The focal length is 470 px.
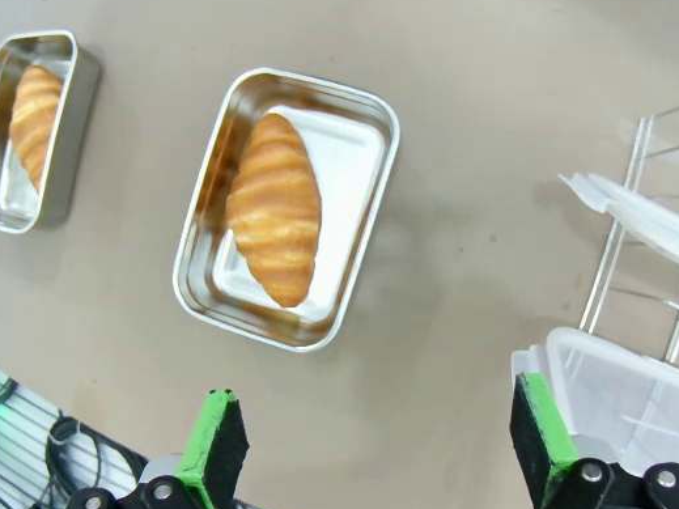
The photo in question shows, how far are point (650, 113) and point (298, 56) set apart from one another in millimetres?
303

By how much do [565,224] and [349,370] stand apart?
21.0cm

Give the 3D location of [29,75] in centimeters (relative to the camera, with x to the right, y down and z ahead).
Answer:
(-30.1, -17.6, 36.9)

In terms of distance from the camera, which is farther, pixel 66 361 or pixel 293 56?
pixel 66 361

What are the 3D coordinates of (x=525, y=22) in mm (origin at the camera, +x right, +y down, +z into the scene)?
(152, -197, 347)

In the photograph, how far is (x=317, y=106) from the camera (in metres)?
0.367

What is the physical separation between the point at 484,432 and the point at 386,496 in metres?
0.103

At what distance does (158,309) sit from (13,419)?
0.452 metres

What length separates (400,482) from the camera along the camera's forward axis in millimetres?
373

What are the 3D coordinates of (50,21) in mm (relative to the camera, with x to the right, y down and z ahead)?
(-314, -254, 404)

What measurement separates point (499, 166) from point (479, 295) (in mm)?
102

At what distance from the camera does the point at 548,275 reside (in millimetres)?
352

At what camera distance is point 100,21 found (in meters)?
0.395

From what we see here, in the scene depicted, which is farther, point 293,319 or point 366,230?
point 293,319

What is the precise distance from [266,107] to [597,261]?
292mm

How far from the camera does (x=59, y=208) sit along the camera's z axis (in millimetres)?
392

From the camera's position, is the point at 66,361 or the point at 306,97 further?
the point at 66,361

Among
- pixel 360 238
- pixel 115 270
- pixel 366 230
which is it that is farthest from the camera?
pixel 115 270

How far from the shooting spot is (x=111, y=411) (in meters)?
0.406

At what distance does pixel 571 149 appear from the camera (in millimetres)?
346

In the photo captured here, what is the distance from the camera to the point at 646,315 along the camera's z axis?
34.1 centimetres

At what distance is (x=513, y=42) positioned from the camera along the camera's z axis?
349 millimetres

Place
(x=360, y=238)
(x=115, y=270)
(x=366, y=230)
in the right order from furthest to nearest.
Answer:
(x=115, y=270) → (x=360, y=238) → (x=366, y=230)
